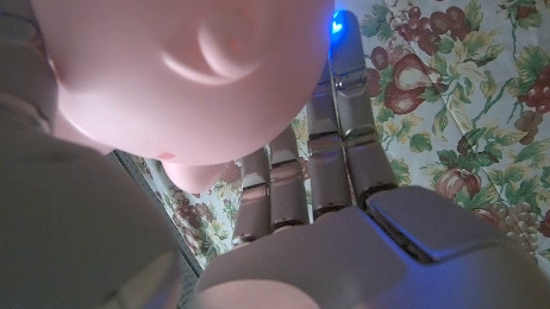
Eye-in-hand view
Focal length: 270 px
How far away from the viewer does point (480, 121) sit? 44 cm.
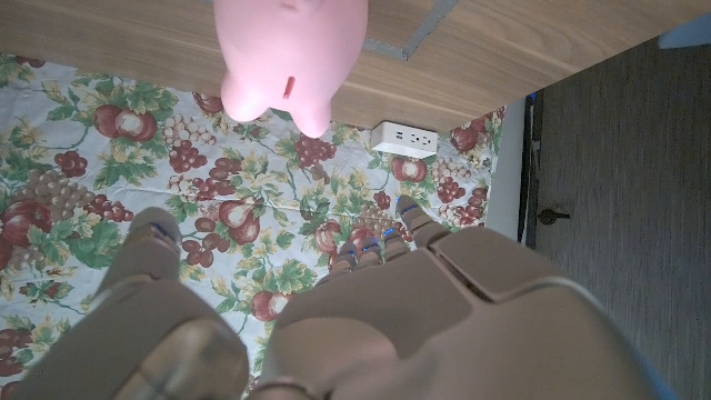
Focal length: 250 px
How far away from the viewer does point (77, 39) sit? 36 cm.
